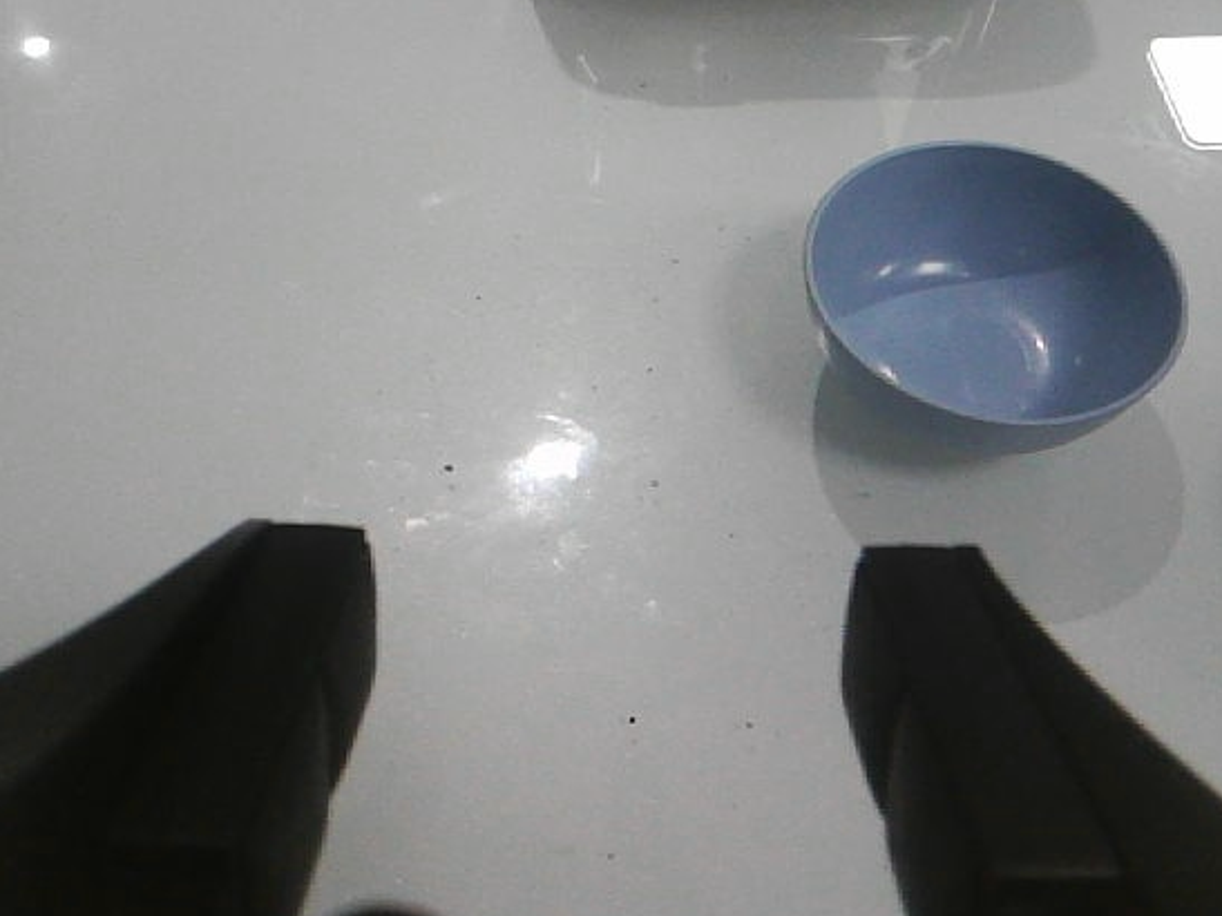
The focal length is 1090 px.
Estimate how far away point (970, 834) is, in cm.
7.5
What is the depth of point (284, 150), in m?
0.518
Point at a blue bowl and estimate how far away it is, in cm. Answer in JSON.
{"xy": [995, 296], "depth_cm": 45.6}
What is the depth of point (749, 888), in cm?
33.0
